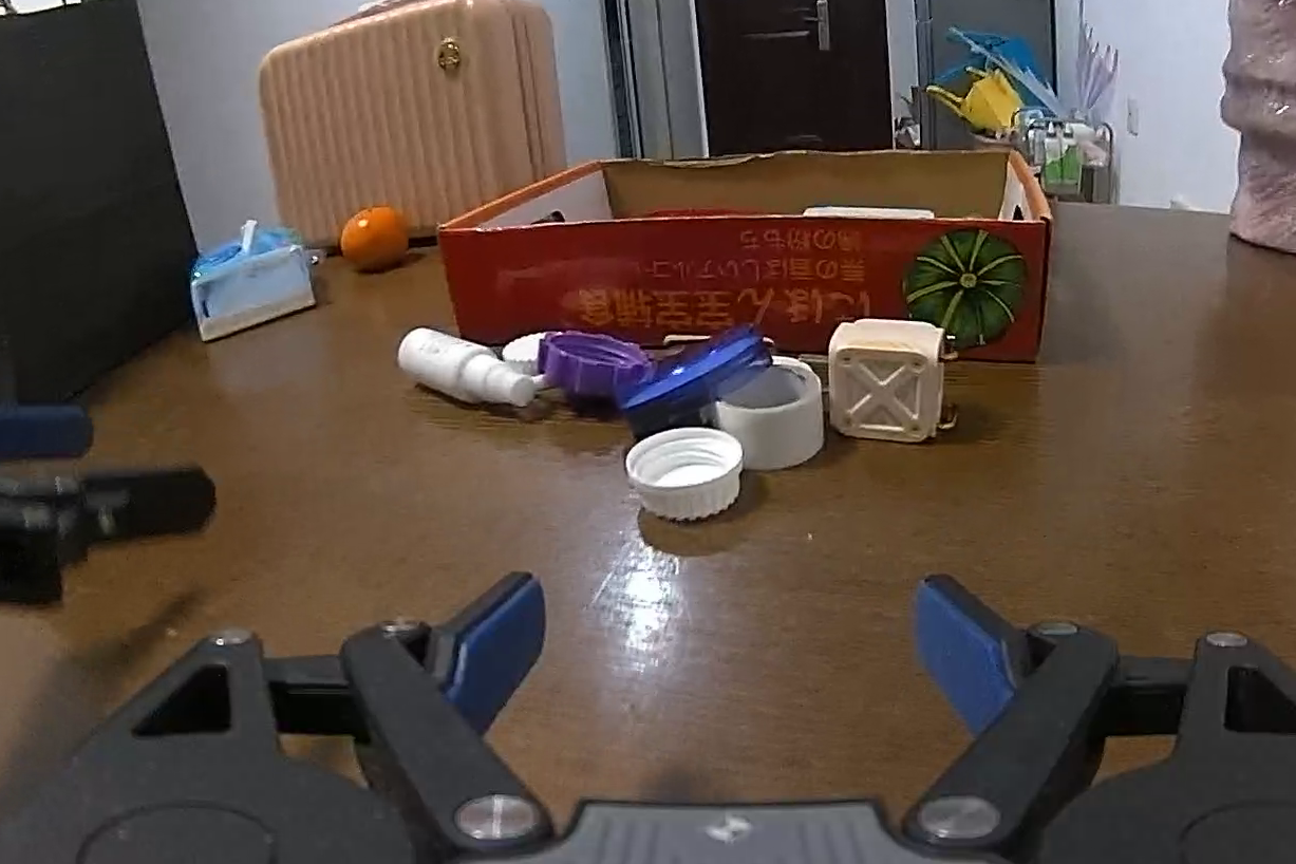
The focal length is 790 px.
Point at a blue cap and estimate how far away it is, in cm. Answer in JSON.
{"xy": [679, 395], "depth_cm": 29.8}
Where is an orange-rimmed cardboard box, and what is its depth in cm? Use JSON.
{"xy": [644, 252], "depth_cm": 39.0}
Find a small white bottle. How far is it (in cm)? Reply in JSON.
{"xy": [468, 371], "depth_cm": 35.9}
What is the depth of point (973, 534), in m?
0.249
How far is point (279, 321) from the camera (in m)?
0.557
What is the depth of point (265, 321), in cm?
55.8
